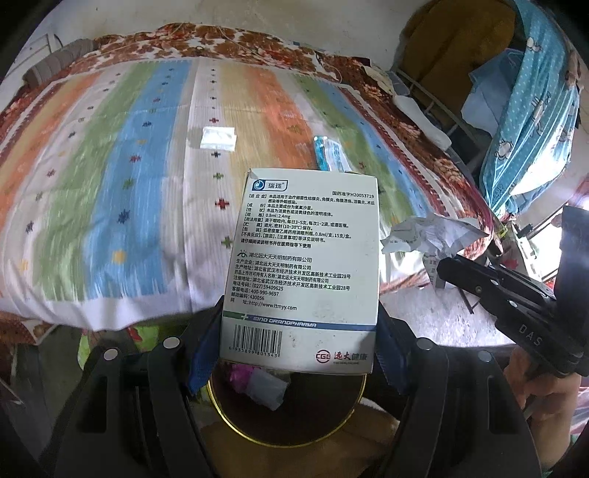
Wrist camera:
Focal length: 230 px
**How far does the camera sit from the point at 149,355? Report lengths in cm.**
Roughly 6.1 centimetres.

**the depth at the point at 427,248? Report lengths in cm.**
It's 15.5 centimetres away.

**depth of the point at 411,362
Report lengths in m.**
Its depth is about 0.063 metres.

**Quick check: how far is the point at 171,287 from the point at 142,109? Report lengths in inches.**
My estimate is 16.4 inches.

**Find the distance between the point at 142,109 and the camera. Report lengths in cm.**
Looks like 34.6 centimetres.

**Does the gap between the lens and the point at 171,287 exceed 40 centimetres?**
No.

